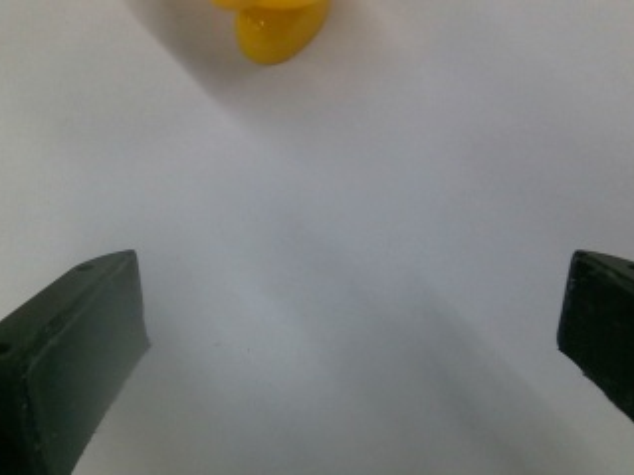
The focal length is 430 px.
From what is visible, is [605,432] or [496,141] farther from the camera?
[496,141]

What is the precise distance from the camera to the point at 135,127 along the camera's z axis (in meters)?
0.168

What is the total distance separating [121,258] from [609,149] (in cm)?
16.5

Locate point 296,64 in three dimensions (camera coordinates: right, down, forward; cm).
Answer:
(-0.8, -7.0, 17.3)

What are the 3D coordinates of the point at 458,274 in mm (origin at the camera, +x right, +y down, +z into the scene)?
(48, 12, 146)

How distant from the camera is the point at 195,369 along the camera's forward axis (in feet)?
0.462

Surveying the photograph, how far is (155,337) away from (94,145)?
3.16 inches

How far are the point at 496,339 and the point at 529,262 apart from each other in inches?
1.14

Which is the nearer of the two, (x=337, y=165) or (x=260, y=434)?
(x=260, y=434)

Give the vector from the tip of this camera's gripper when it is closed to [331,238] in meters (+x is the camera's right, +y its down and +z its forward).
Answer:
(-0.002, -0.006, 0.039)

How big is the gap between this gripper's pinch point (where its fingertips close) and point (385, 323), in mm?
40

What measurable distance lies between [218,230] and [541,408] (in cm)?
12.0

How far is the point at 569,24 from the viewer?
0.567 ft

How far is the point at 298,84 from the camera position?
170 millimetres

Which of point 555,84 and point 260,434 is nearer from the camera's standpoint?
point 260,434

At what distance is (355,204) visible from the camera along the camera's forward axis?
15.5 centimetres

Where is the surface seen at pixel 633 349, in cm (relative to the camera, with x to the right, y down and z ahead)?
(5.4, 1.9, 7.4)

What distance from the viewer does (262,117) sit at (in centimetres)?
16.7

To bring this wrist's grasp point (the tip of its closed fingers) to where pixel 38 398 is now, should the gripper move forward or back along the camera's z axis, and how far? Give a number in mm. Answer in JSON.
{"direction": "back", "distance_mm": 53}

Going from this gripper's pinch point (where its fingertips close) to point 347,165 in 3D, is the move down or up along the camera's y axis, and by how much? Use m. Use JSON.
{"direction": "up", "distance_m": 0.033}

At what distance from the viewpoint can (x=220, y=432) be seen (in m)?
0.135

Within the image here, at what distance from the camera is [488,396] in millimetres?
134

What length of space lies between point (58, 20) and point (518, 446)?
241 mm

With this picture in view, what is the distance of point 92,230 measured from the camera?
15.6cm
